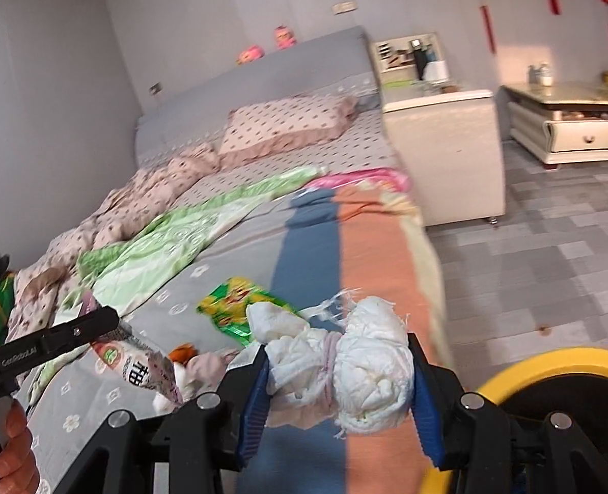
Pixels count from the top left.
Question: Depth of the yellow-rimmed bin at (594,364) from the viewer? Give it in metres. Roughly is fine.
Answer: 0.18 m

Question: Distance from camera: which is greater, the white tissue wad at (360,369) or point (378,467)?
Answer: point (378,467)

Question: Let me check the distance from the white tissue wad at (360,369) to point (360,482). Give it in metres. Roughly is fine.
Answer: 0.21 m

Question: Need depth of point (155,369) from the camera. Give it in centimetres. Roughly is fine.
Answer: 16 cm

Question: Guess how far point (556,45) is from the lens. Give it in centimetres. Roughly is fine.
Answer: 139 cm

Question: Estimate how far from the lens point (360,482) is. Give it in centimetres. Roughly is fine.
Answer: 22 cm

